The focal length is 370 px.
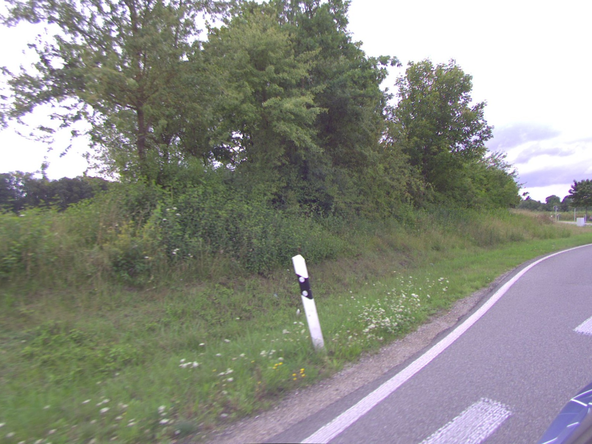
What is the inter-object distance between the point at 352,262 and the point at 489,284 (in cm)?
343

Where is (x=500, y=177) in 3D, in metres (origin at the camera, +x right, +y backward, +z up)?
(18.24, -33.22, 3.80)

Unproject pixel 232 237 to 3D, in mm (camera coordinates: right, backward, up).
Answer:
(-1378, -7969, -325)

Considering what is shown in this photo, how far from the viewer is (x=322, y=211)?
477 inches

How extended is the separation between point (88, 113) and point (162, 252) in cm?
238

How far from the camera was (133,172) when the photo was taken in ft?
28.7

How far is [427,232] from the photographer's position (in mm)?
16978

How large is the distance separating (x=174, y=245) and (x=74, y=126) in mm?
3003

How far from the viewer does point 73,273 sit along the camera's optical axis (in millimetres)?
5216

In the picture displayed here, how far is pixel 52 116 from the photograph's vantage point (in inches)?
267

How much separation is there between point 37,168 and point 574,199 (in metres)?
97.2

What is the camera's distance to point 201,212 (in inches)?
298

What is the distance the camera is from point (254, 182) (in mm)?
10508

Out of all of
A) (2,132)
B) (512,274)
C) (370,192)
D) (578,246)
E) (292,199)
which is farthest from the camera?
(578,246)

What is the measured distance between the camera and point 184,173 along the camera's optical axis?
9266 mm

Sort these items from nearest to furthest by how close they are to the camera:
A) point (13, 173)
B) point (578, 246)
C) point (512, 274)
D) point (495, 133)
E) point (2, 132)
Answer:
point (2, 132)
point (13, 173)
point (512, 274)
point (578, 246)
point (495, 133)

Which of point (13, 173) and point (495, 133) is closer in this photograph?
point (13, 173)

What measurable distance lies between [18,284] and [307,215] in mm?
7743

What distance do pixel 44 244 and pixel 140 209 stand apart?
280 centimetres

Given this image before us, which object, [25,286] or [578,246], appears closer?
[25,286]

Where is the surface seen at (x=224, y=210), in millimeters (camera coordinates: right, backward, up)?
(-1699, -8681, 264)

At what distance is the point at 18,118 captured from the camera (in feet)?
24.6

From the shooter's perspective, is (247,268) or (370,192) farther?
(370,192)
